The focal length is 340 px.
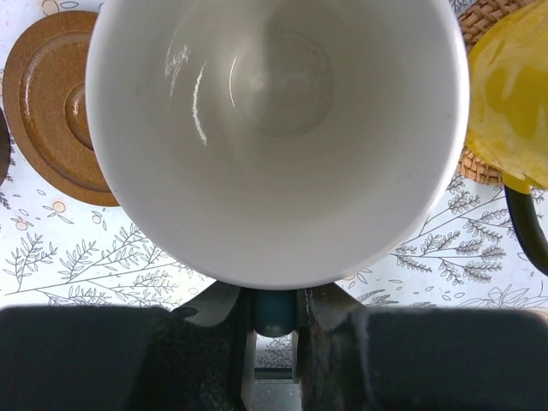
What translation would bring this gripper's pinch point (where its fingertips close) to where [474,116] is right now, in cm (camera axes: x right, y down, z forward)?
(9.4, -6.2, 0.8)

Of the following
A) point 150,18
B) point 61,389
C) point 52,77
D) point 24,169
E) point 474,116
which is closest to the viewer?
point 61,389

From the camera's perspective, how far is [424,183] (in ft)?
0.26

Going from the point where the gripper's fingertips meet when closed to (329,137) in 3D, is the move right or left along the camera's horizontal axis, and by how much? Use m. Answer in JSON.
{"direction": "right", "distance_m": 0.020}

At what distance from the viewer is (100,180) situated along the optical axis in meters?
0.21

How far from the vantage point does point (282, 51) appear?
0.441 feet

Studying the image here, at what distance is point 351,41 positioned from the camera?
106 millimetres

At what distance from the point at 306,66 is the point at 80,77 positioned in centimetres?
13.6

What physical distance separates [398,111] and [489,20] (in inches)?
5.14

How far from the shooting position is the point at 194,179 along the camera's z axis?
99 mm

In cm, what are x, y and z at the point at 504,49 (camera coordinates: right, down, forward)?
(9.4, -6.6, 13.7)

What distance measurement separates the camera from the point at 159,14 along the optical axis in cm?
7.9

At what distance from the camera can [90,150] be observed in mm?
203

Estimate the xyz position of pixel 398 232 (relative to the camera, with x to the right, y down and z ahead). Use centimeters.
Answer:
(2.9, 0.6, 8.1)

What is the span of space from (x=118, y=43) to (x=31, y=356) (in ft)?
0.22

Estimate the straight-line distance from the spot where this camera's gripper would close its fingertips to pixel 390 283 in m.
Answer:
0.12

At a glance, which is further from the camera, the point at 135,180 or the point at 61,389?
the point at 135,180

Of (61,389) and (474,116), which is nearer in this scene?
(61,389)

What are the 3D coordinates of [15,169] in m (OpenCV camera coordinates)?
(-0.173, -0.026, 0.219)

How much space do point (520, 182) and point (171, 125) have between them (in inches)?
6.86

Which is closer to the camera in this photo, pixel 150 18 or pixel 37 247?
pixel 150 18

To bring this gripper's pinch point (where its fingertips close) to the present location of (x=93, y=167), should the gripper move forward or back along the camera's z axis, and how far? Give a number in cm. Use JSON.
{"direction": "forward", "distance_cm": 5.6}

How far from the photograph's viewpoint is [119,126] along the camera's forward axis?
7.9cm

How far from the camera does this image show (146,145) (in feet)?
0.28

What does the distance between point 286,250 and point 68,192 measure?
180mm

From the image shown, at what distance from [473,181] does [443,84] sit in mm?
151

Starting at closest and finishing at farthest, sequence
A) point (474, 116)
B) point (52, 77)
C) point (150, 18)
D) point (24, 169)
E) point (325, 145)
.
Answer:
1. point (150, 18)
2. point (325, 145)
3. point (474, 116)
4. point (52, 77)
5. point (24, 169)
